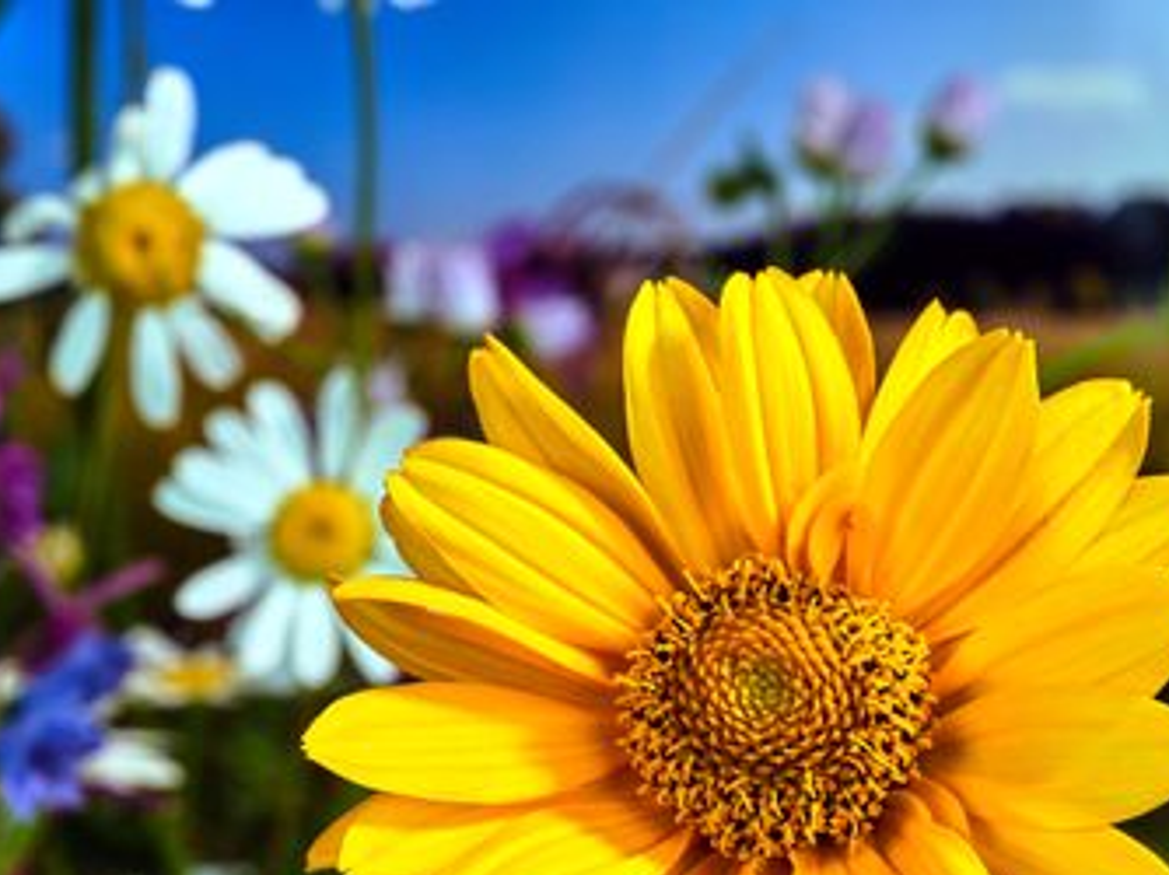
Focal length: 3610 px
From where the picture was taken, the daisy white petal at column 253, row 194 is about 40.5 centimeters away.
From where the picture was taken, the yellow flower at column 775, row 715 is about 24.5 centimeters away.
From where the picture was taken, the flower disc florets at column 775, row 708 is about 24.6 centimeters away.
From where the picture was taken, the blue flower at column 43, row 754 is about 44.9 centimeters away.
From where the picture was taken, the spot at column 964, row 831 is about 23.3 centimeters away.
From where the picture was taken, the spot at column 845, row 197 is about 56.6 centimeters away.
